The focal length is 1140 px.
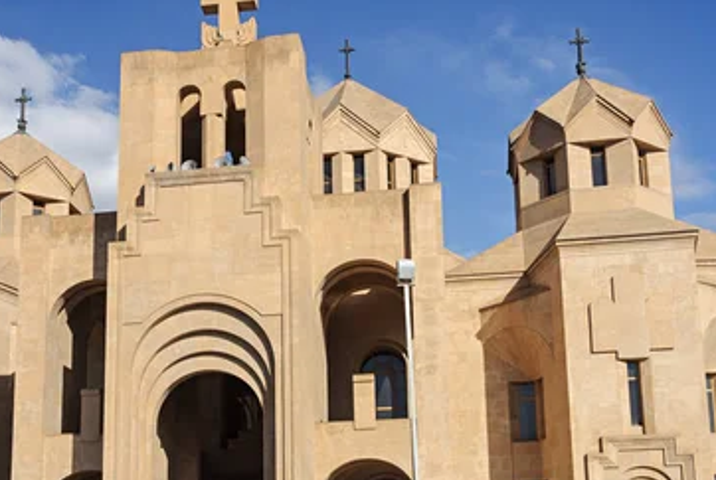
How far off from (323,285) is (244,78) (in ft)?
18.3

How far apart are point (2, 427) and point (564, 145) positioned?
1838 cm

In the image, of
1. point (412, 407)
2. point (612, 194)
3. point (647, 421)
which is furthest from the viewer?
point (612, 194)

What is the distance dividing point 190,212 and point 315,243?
3.67m

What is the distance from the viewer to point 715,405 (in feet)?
101

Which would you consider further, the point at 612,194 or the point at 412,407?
the point at 612,194

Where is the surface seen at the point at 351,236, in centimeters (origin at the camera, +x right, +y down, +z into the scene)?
(-18, -10, 2843)

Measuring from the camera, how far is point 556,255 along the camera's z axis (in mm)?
29161

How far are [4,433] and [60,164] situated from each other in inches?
405

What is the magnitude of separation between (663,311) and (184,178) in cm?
1174

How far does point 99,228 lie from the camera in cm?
2875

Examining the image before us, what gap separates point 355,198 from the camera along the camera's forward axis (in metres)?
28.7

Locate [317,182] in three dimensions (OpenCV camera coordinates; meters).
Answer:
(-1.11, -1.56, 30.96)

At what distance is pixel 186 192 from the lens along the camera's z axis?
1035 inches

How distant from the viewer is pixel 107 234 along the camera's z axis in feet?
94.1

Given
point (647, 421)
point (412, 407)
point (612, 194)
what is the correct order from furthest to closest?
point (612, 194) > point (647, 421) > point (412, 407)

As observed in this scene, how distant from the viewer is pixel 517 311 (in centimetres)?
3111

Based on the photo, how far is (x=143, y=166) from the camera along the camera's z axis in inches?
1108

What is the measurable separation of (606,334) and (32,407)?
14044 mm

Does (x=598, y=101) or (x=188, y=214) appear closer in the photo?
(x=188, y=214)

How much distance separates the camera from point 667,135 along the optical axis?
1403 inches

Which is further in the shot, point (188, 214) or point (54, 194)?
point (54, 194)

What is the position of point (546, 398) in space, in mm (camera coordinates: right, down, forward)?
(4831, 4066, 29643)
